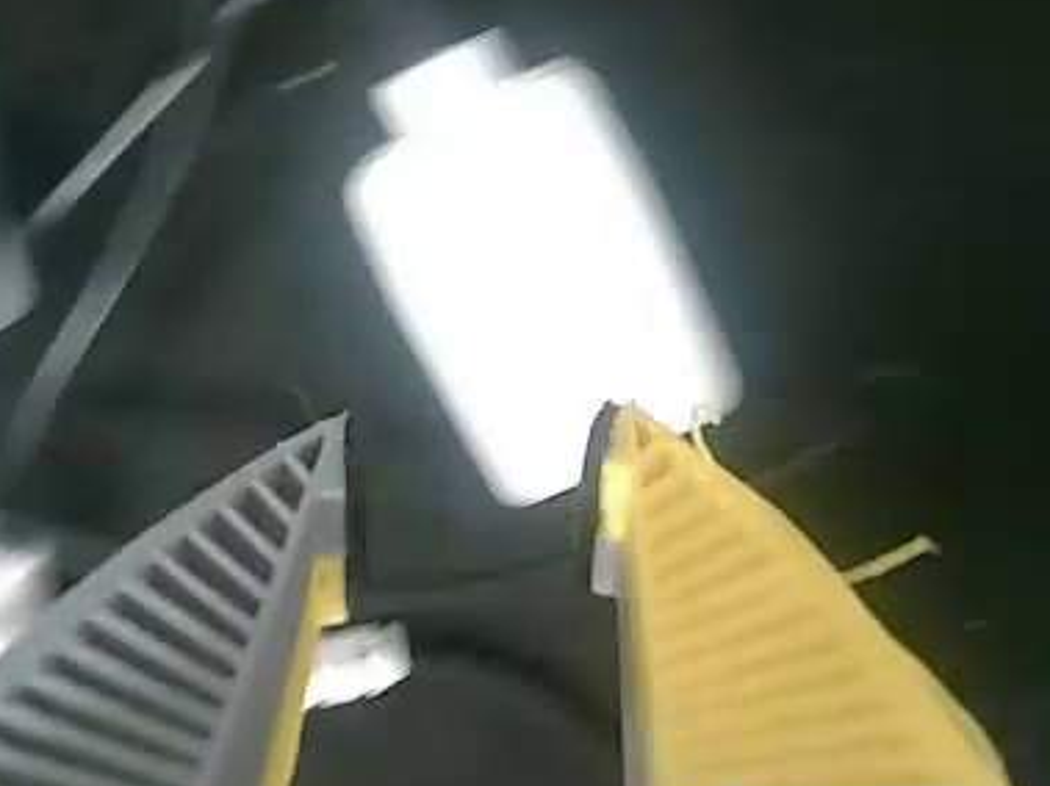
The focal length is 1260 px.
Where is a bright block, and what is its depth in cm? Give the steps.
Location: (536, 275)
Endpoints: (400, 325), (660, 195)
Size in the image = sqrt((660 - 400)**2 + (325 - 195)**2) = 291 px
Actual size ~ 3.9 cm
Depth = focal length * actual size / size in the image = 1260 * 3.9 / 291 = 16.9 cm
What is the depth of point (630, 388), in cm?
17.4
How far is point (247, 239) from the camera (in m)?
0.166
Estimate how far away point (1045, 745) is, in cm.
19.7
